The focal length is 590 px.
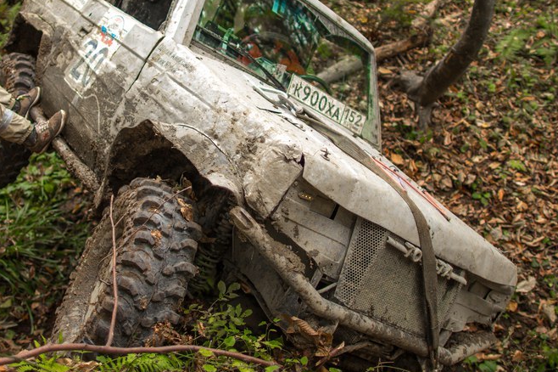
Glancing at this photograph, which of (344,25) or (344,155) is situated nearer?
(344,155)

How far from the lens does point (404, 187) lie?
3.60m

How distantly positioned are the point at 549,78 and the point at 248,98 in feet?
16.0

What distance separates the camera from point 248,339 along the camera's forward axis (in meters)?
2.98

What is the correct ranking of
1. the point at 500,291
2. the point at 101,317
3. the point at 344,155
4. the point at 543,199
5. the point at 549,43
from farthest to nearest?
the point at 549,43, the point at 543,199, the point at 500,291, the point at 344,155, the point at 101,317

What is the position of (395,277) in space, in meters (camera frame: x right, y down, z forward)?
(0.60, 0.47, 3.23)

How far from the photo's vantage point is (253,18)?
3.79m

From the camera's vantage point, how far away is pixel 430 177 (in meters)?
5.76

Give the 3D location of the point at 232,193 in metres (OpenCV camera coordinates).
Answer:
(-0.23, 0.03, 2.82)

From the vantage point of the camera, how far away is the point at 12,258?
13.7ft

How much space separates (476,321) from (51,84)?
3.22 m

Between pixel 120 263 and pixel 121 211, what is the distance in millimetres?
344

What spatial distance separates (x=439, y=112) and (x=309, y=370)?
385cm

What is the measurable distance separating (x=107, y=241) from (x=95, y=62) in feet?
3.96

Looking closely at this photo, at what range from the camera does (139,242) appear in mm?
2767

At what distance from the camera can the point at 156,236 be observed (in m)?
2.78

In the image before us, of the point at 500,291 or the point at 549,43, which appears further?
the point at 549,43

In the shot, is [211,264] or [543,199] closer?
[211,264]

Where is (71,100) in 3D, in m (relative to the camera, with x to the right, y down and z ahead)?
(-1.38, -0.56, 3.74)

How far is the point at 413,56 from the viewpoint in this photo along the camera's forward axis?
6.74 meters

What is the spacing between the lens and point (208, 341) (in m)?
2.97

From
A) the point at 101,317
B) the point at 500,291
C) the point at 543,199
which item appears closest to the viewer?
the point at 101,317

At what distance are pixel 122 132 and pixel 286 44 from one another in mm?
1364
